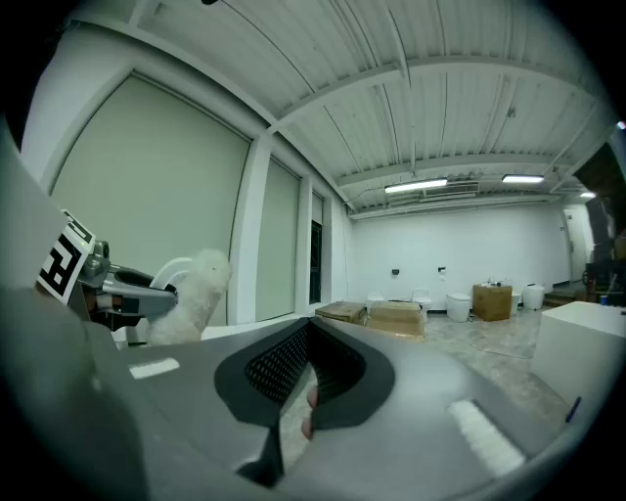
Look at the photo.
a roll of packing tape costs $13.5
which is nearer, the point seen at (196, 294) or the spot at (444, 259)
the point seen at (196, 294)
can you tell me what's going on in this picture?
it's a fisheye view past a dark gripper into a big white room, with another gripper-like device and something fluffy and white on the left and boxes toward the back.
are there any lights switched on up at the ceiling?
yes, there are
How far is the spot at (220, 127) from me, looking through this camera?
116 cm
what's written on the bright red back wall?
the back wall is actually white, not red, and i can't see any writing on it.
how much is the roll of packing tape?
it's $13.5
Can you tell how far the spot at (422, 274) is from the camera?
283 cm
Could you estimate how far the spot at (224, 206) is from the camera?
126 cm
